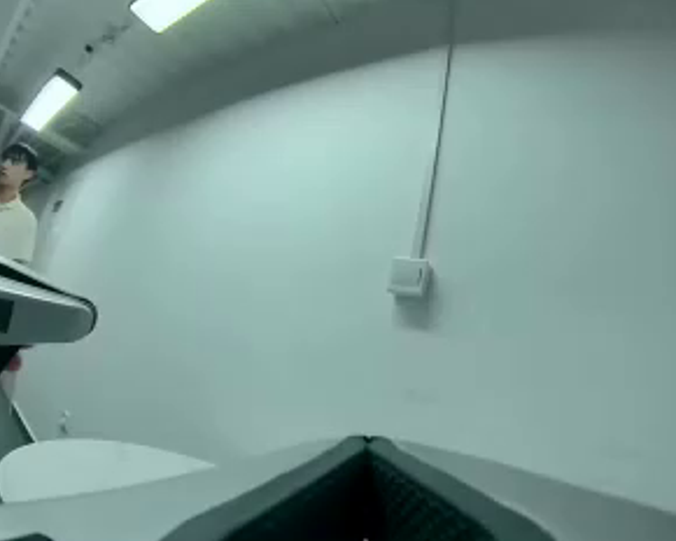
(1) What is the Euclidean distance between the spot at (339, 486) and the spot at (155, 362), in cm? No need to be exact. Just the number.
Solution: 139
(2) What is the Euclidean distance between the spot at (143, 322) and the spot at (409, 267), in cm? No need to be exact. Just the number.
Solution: 117
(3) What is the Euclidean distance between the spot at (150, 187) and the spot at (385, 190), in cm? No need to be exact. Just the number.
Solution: 142
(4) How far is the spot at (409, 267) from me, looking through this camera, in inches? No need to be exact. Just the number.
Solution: 31
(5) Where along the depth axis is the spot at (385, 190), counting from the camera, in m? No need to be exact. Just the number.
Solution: 0.96
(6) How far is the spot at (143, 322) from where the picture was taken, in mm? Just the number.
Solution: 1384
